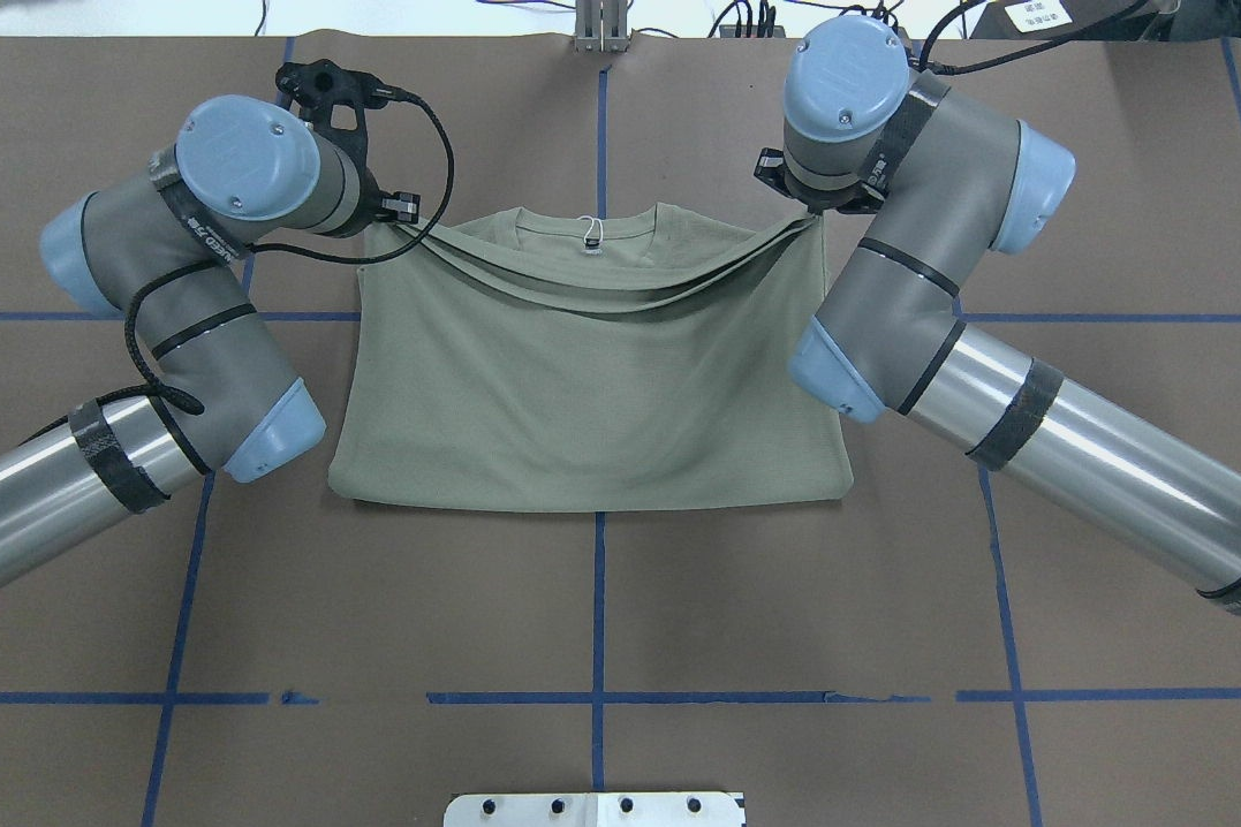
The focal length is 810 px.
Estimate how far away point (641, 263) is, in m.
0.911
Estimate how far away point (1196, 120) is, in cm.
99.7
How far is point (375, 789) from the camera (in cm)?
72.9
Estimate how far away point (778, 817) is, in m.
0.721
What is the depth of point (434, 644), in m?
0.773
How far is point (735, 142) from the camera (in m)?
0.983
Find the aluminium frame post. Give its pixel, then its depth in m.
(600, 25), 0.990 m
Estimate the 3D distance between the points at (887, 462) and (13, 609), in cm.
88.2
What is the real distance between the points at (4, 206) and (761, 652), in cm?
98.7
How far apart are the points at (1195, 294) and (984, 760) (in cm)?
58.4
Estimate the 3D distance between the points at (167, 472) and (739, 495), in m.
0.508
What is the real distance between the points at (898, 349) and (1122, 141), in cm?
69.3
